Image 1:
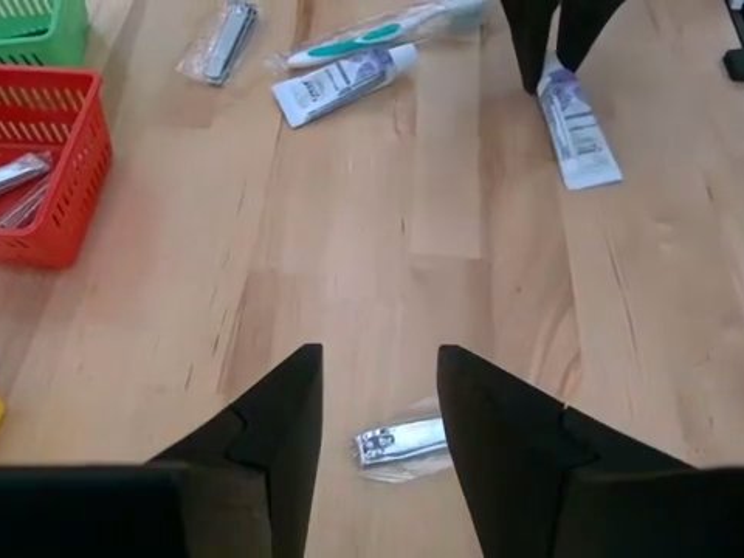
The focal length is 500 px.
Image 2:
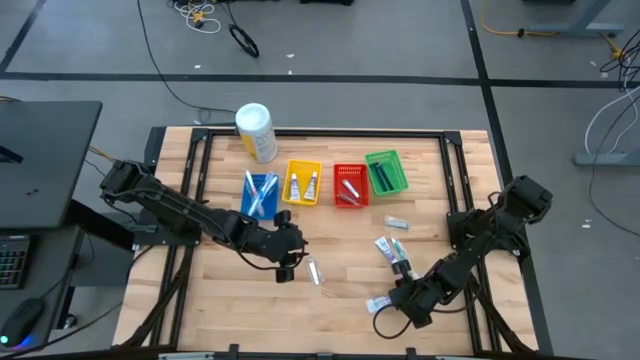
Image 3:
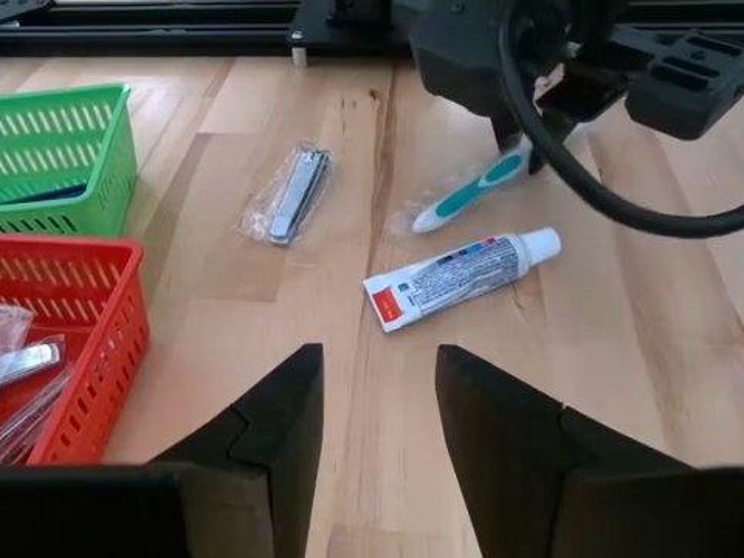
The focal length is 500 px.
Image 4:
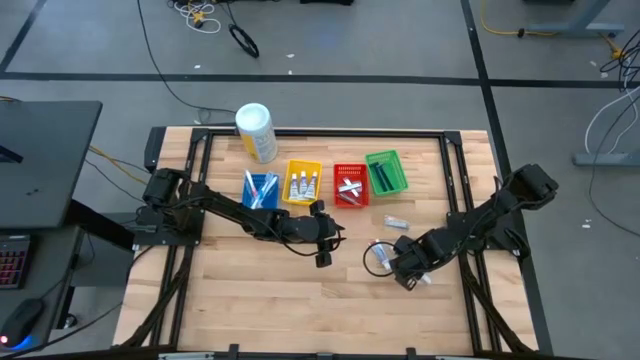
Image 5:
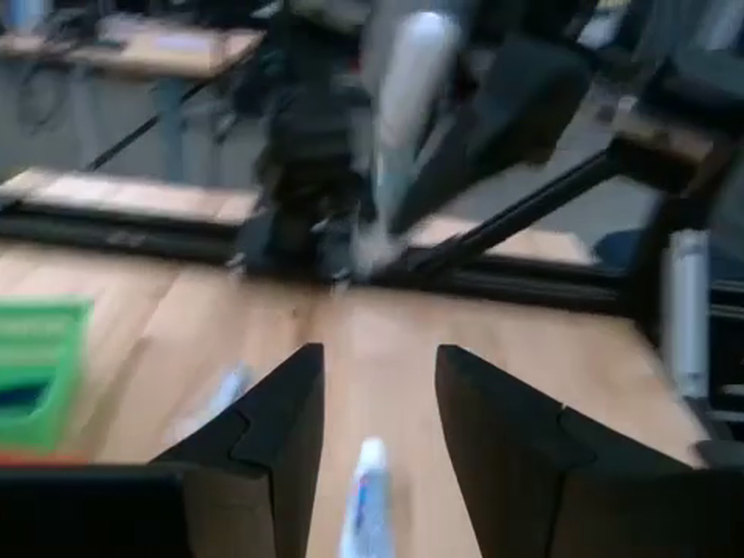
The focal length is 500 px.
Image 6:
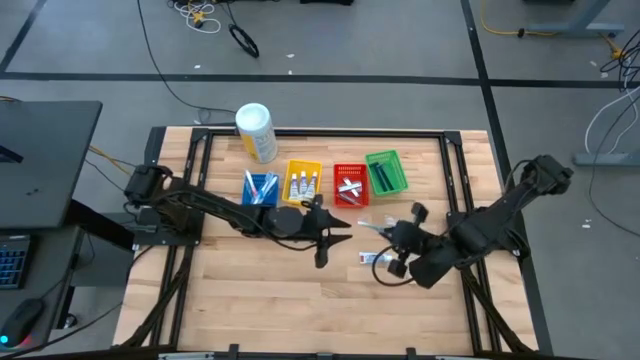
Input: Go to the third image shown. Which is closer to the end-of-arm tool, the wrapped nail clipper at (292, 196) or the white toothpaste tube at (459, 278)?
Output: The white toothpaste tube.
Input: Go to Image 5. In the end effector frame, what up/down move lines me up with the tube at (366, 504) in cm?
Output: 18.5cm down.
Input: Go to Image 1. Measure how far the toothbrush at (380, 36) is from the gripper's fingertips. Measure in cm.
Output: 32.4cm.
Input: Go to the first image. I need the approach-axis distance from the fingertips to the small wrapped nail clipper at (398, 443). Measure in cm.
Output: 9.9cm.
